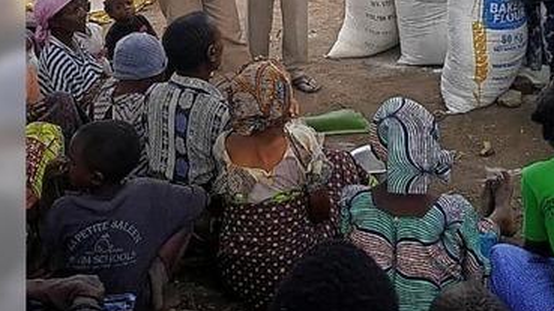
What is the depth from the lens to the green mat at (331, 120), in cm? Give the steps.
Opposite edges: (305, 124), (367, 119)
Real size parallel to the image plane ≈ 25.8 cm
Apparent size = √((367 - 305)² + (124 - 119)²) = 62 px
Focal length ≈ 1110 px
Distance = focal length · real size / apparent size = 1110 · 25.8 / 62 = 461.9 cm
